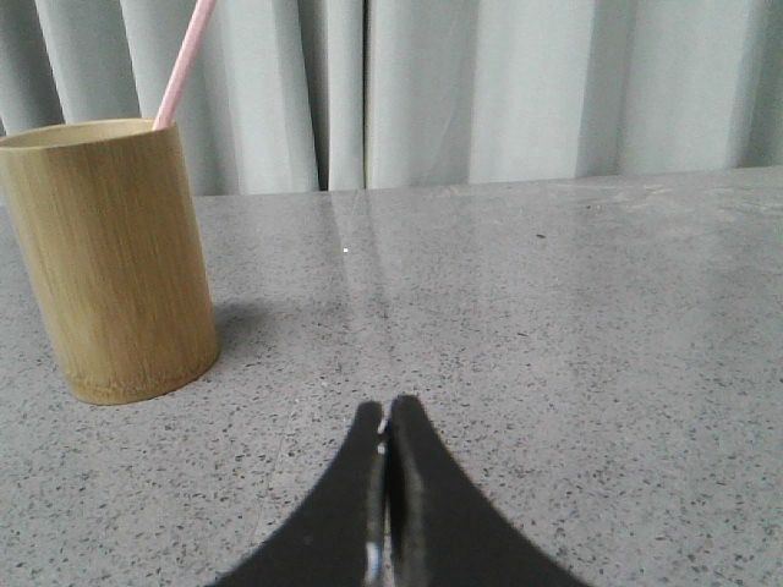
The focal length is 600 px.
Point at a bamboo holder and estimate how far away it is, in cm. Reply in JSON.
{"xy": [99, 201], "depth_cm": 26.4}
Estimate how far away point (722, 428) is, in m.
0.258
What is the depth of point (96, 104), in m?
0.675
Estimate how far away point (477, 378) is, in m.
0.305
